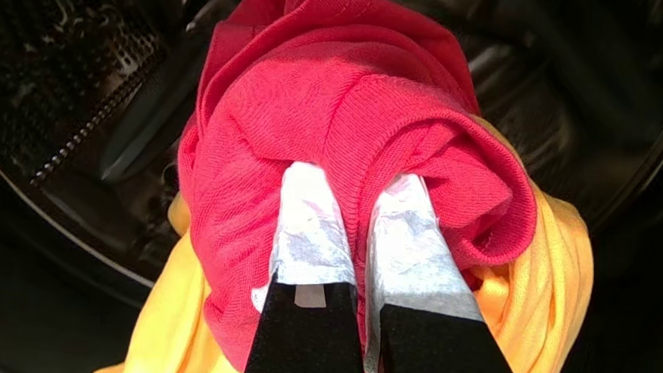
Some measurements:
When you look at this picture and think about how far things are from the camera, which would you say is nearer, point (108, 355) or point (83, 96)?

point (108, 355)

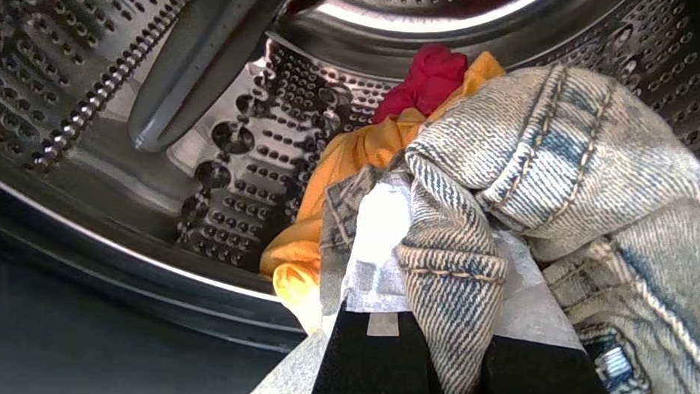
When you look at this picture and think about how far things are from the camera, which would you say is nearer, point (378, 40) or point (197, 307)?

point (197, 307)

